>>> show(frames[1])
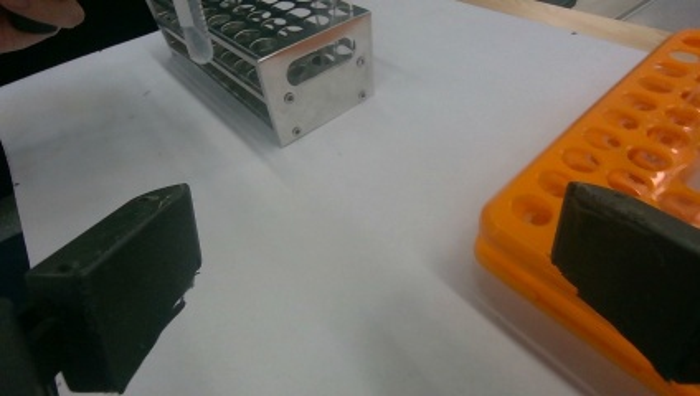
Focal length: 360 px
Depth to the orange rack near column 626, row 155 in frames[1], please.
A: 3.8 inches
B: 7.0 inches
B
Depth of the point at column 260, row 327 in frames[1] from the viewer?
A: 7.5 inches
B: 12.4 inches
A
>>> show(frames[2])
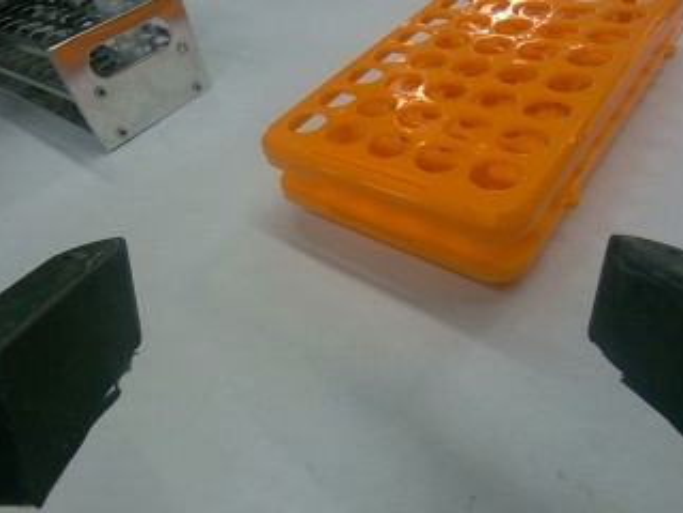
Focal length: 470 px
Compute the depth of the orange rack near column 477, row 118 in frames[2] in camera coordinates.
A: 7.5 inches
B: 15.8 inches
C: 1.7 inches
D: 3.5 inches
A
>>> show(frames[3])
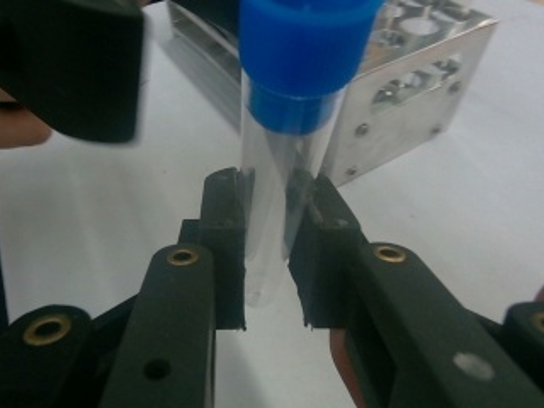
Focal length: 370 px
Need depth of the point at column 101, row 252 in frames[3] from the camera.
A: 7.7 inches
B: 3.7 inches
A
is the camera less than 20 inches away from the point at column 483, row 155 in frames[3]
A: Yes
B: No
A
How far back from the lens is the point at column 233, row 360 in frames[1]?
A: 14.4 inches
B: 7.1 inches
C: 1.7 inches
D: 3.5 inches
B
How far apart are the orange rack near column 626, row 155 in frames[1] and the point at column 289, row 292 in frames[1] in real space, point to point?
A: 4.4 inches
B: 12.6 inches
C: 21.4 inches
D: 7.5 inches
D
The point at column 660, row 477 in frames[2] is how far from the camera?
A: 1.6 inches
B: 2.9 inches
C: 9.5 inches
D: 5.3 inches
D
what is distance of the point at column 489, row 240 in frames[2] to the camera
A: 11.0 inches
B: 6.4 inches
B
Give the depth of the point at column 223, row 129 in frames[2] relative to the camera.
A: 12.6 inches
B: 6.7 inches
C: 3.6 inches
A
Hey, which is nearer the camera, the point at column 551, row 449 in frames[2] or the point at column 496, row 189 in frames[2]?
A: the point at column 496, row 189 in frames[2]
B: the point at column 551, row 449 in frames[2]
B
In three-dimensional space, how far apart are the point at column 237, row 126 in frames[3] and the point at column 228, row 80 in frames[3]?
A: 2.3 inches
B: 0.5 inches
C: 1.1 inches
A
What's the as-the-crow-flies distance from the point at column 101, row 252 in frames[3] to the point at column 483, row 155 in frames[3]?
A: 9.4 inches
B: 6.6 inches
A
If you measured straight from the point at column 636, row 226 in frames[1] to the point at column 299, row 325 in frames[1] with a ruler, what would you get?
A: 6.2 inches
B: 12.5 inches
A
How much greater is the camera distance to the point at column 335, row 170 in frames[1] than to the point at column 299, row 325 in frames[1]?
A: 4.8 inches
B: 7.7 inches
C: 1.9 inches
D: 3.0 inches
D
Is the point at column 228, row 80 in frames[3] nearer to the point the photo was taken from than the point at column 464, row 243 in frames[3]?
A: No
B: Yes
A
